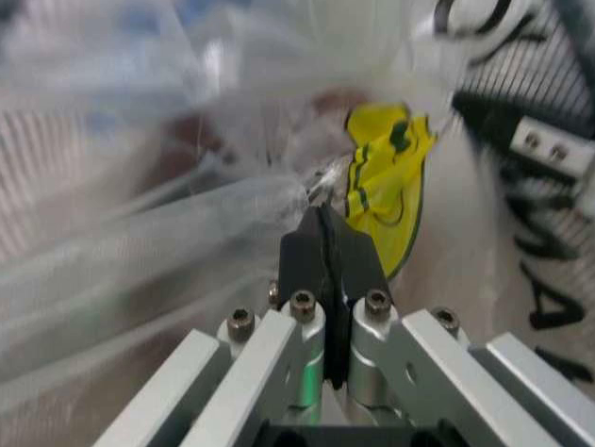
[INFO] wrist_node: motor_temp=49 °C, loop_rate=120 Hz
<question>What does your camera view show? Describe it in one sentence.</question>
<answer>My gripper's dark fingertips are closed together in front of crumpled see-through plastic, with a bright yellow shape with dark markings beside them and black lettering at the right.</answer>
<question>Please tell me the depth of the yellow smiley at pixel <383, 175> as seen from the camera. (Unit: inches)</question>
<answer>5.8 inches</answer>
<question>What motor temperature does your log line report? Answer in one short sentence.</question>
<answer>The log reports a motor temperature of 49 °C.</answer>
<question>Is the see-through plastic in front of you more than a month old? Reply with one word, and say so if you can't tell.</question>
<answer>Unknown</answer>
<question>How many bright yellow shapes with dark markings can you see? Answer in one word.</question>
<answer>One</answer>
